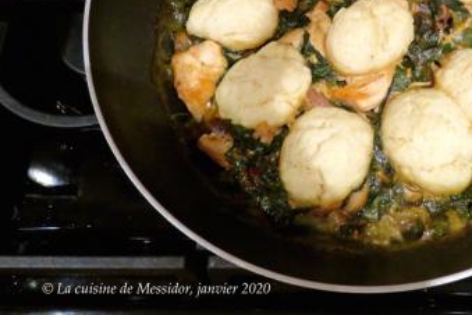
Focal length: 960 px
| the dumpling at pixel column 429, row 141 span across | 2.3 inches |
| the chicken piece at pixel column 198, row 77 long side | 1.7 inches |
| the dumpling at pixel column 429, row 141 depth estimate | 19.4 inches |
| width of the chicken piece at pixel column 198, row 77 | 1.0 inches |
| the chicken piece at pixel column 198, row 77 distance to camera | 21.1 inches |
